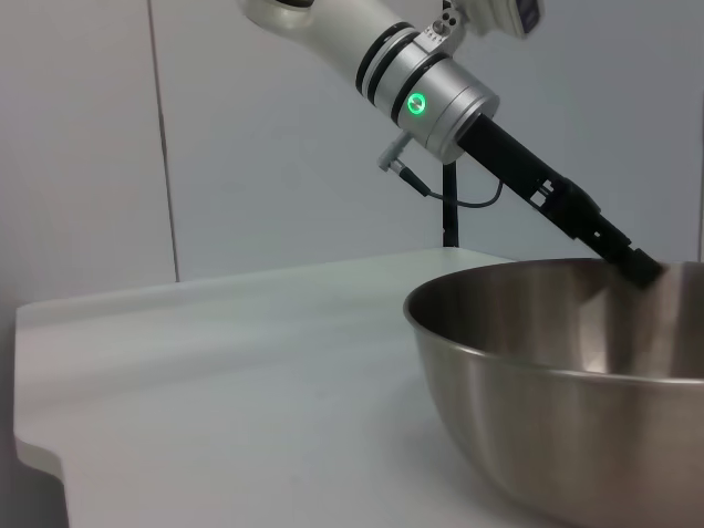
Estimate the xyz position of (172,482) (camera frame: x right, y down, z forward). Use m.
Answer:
(-0.093, 0.113, 0.351)

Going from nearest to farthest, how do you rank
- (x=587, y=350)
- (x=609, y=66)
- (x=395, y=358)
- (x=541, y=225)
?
(x=587, y=350)
(x=395, y=358)
(x=609, y=66)
(x=541, y=225)

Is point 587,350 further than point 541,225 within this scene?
No

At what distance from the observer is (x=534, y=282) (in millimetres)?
428

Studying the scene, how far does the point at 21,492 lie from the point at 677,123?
803 mm

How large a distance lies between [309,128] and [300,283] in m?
0.216

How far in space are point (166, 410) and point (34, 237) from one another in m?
0.421

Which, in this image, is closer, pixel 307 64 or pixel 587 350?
pixel 587 350

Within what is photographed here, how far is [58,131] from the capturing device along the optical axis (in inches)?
29.93

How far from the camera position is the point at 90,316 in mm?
705

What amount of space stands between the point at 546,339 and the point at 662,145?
35.6 cm

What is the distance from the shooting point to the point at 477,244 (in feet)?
3.204

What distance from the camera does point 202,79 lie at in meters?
0.814

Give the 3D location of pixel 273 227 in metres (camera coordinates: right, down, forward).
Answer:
(-0.104, -0.049, 0.893)

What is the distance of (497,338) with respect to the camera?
41.6cm

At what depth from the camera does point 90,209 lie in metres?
0.790

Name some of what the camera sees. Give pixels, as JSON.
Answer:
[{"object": "bowl", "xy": [551, 409]}]

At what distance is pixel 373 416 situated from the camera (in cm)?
42.1
